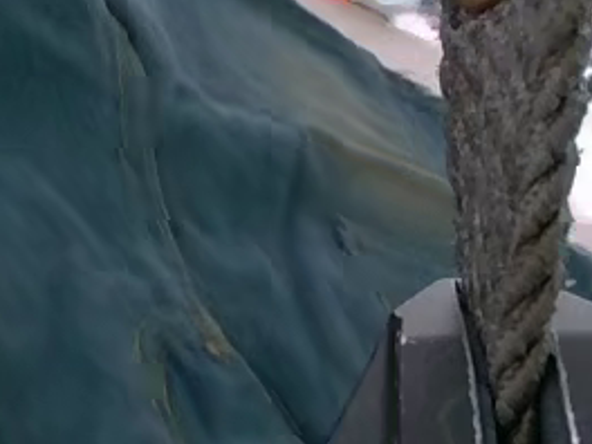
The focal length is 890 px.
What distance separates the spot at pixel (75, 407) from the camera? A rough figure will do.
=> Depth: 20cm.
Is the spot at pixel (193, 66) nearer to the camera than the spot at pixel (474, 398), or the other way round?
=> It looks like the spot at pixel (474, 398) is nearer.
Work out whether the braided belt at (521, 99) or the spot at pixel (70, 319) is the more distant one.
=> The spot at pixel (70, 319) is further.
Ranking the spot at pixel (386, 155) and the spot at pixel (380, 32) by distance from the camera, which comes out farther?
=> Farther: the spot at pixel (380, 32)
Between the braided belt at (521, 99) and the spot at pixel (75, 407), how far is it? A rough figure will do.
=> Just about 15cm.
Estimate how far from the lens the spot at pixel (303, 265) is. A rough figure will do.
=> Roughly 30cm from the viewpoint.
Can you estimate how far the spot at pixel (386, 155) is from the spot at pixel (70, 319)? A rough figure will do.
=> ~21cm
